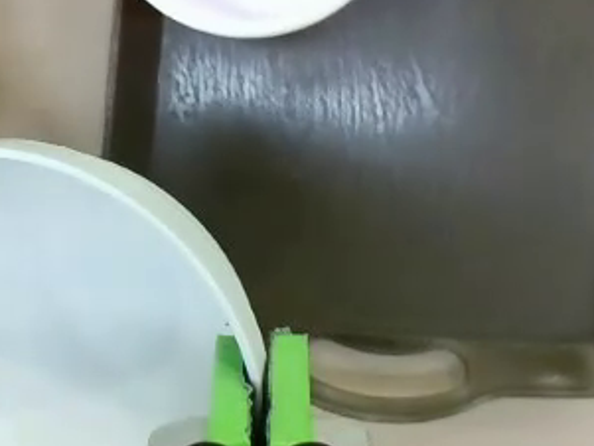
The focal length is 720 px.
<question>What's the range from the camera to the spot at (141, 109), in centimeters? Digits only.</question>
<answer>32.9</answer>
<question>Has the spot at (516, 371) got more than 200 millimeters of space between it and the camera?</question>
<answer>Yes.</answer>
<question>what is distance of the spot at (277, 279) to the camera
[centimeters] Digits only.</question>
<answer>35.5</answer>
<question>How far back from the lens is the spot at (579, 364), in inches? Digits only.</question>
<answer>14.1</answer>
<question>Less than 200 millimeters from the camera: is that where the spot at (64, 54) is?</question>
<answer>No.</answer>
